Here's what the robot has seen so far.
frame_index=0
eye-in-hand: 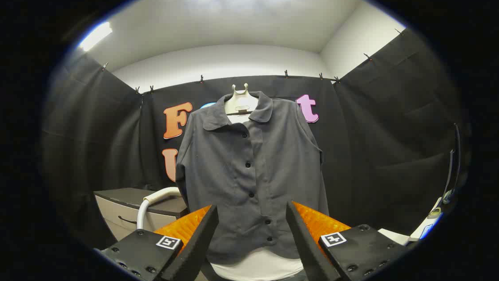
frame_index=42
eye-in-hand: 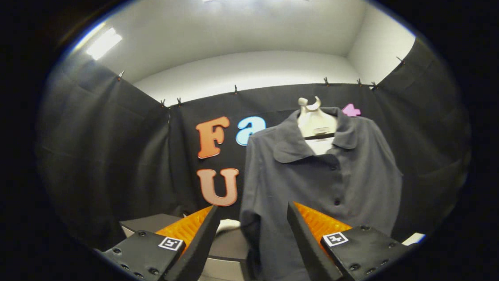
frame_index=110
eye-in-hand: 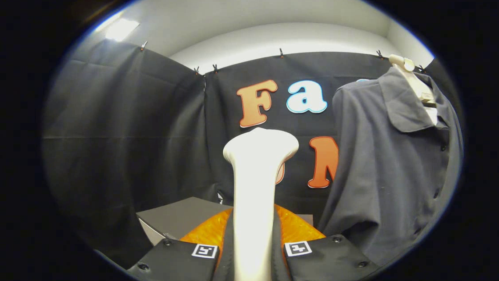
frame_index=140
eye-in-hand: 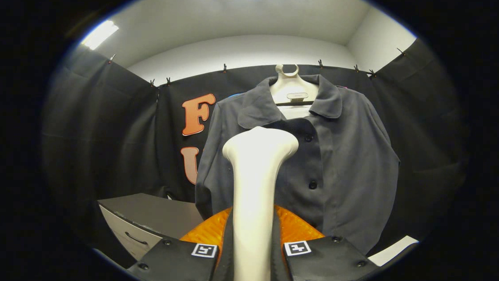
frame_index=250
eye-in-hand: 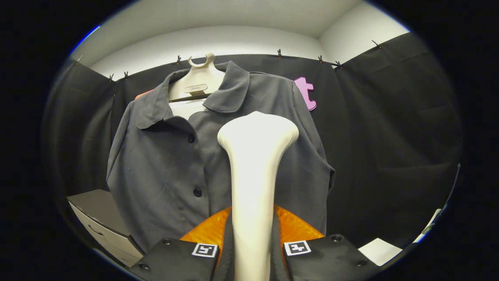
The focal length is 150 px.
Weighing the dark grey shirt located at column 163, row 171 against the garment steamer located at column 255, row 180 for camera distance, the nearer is the garment steamer.
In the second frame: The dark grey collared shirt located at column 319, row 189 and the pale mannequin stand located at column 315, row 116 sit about 24.0 centimetres from each other.
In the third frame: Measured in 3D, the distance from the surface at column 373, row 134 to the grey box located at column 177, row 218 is 55.0 centimetres.
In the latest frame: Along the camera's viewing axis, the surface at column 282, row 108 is 25.6 centimetres out.
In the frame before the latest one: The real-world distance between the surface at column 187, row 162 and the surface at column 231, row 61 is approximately 113.5 centimetres.
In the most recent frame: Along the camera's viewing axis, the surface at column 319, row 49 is 124.8 centimetres out.
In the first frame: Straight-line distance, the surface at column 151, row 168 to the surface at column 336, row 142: 163.6 centimetres.
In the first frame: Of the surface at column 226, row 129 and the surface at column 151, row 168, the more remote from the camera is the surface at column 151, row 168.
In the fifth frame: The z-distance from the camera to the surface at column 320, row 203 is 18.9 centimetres.
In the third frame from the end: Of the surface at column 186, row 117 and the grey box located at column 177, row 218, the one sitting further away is the surface at column 186, row 117.
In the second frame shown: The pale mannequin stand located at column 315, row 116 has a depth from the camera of 39.6 centimetres.
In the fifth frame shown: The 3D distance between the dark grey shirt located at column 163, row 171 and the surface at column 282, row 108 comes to 24.9 centimetres.
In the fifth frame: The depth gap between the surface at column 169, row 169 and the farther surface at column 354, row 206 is 50.3 centimetres.
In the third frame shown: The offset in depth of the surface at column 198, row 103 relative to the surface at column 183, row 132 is 15.2 centimetres.
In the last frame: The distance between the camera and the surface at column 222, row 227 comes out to 9.1 centimetres.
